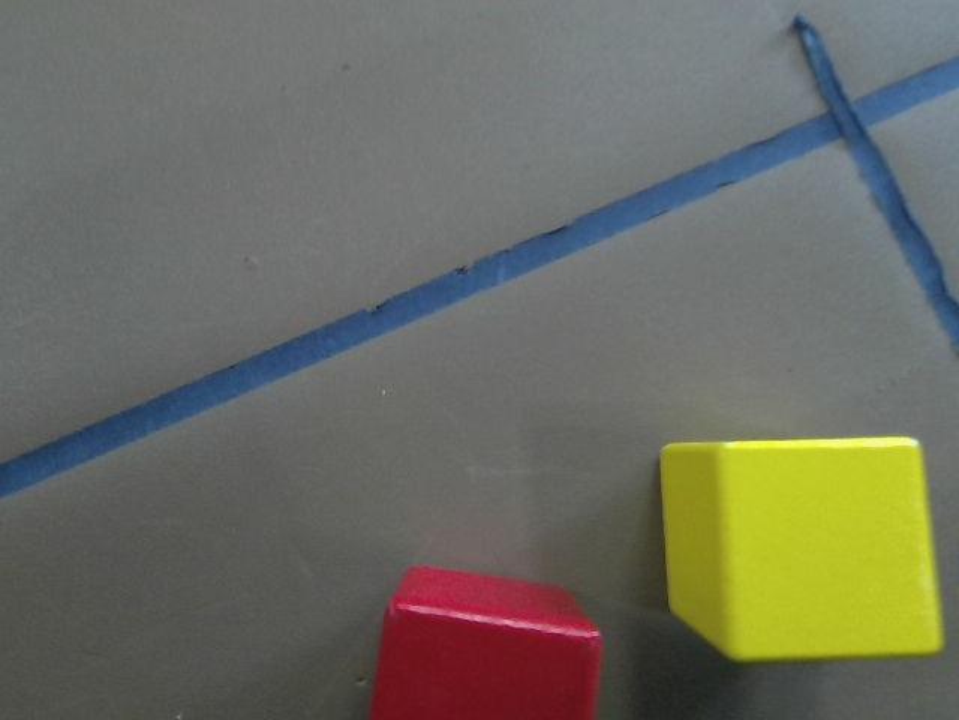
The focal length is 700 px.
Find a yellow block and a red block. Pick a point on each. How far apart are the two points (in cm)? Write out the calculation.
Yellow block: pixel (802, 548), depth ≈ 15.8 cm
Red block: pixel (487, 647), depth ≈ 15.6 cm
Offset across the image ≈ 7.4 cm
Depth offset = 15.8 - 15.6 = 0.2 cm
Distance = √(offset across the image² + depth offset²) = √(7.4² + 0.2²) = 7.4 cm
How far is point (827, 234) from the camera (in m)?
0.221
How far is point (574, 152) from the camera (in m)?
0.223
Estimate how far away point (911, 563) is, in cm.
15.6
